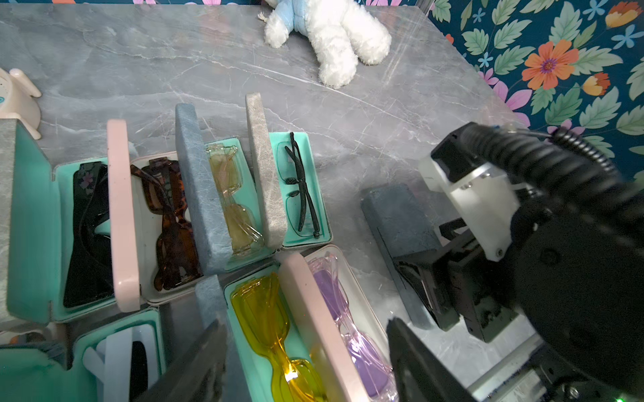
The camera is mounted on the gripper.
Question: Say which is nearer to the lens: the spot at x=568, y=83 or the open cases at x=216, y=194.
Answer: The open cases at x=216, y=194.

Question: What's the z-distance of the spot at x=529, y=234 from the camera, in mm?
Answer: About 103 mm.

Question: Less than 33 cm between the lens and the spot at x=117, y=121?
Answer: Yes.

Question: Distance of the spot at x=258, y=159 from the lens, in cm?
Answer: About 22.1 cm.

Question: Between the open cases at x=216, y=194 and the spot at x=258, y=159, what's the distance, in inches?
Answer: About 2.0 in.

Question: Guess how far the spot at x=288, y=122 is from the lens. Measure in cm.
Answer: About 36.1 cm.

